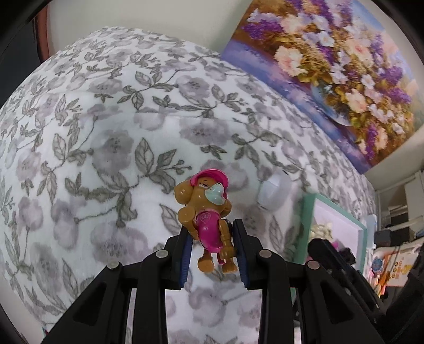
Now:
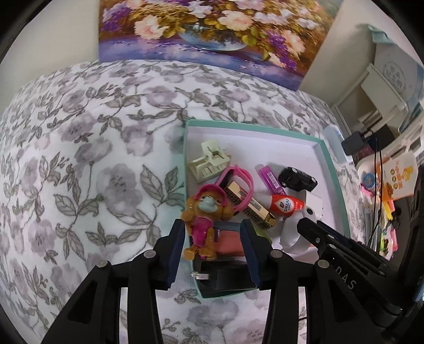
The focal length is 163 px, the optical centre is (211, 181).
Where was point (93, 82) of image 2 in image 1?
[219, 81]
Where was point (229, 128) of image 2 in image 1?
[330, 205]
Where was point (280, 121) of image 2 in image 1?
[348, 203]
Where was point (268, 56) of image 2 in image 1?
[360, 141]
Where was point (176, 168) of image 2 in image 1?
[293, 227]
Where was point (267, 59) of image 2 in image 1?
[357, 143]
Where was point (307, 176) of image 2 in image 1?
[354, 257]
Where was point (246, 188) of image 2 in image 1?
hidden
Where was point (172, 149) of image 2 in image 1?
[293, 208]
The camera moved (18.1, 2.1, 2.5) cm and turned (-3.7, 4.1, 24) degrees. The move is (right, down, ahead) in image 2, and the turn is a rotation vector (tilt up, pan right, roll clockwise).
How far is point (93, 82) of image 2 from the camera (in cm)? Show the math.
Same point in image 1: (219, 81)
Lens distortion: too large to triangulate
Depth by eye: about 25.3 cm
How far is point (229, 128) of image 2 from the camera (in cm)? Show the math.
Same point in image 1: (330, 205)
Lens distortion: too large to triangulate
Depth by eye: about 24.8 cm
